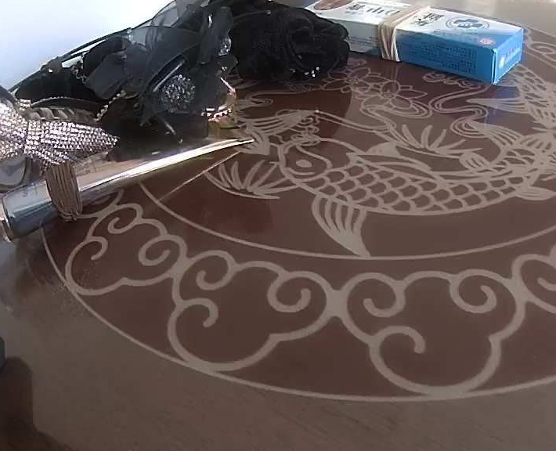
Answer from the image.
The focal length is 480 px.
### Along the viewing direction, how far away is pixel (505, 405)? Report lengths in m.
0.109 metres

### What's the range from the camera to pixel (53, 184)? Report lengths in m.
0.191 metres

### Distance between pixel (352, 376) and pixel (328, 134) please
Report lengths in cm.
12.3 centimetres

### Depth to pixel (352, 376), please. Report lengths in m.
0.126 metres

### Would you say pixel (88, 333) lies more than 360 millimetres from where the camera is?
no

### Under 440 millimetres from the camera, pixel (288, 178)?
yes

